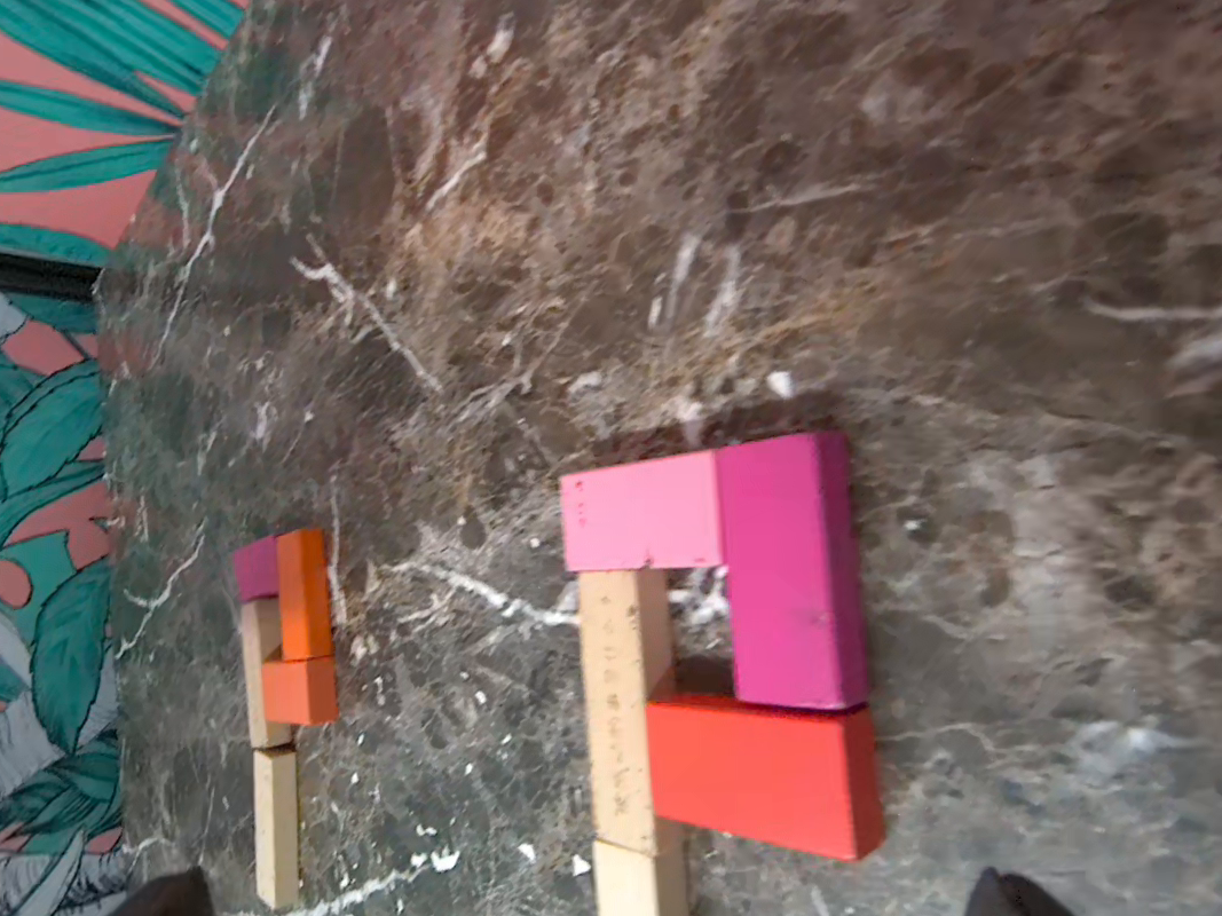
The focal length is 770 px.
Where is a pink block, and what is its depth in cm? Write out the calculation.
Location: (785, 479)
Edge pixels: (727, 579), (858, 568)
Apparent size = sqrt((858 - 727)**2 + (579 - 568)**2) = 131 px
Physical size ~ 3.2 cm
Depth = focal length * physical size / apparent size = 770 * 3.2 / 131 = 18.8 cm
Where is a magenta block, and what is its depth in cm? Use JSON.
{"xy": [258, 560], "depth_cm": 42.9}
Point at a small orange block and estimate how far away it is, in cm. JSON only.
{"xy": [296, 679], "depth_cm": 39.3}
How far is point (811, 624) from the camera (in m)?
0.18
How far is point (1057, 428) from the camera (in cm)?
15.6
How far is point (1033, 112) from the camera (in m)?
0.16
